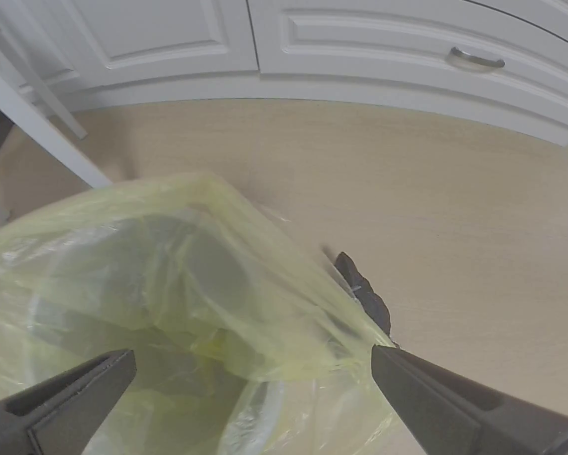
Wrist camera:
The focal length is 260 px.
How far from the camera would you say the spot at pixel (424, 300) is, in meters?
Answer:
~0.382 m
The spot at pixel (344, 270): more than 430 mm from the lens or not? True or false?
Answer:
False
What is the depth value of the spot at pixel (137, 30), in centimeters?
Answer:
~36.8 cm
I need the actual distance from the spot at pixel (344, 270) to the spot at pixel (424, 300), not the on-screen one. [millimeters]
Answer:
~171 mm
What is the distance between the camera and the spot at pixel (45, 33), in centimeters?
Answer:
~32.5 cm
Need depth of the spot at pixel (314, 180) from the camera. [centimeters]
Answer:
~46.6 cm
